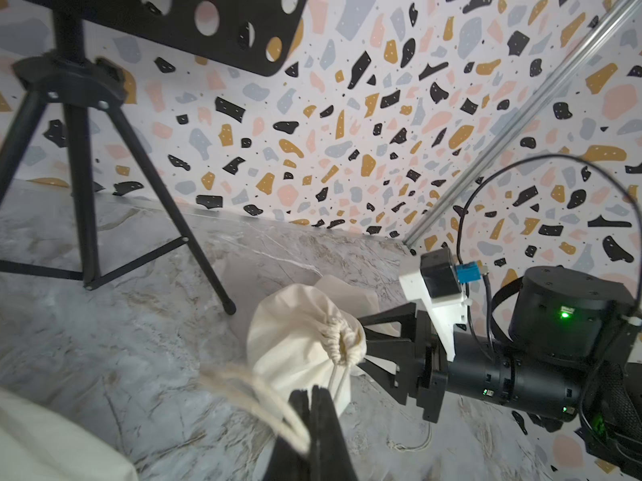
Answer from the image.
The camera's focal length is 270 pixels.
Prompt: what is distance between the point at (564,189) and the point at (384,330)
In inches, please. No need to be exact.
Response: Approximately 26 in.

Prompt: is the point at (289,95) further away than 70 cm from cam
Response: nope

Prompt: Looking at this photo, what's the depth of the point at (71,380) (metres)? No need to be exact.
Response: Around 0.29 m.

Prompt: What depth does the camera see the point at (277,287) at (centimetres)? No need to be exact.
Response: That's 53 cm.

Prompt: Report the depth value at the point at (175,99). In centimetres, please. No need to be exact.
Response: Looks like 44 cm.

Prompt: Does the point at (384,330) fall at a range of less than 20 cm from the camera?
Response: nope

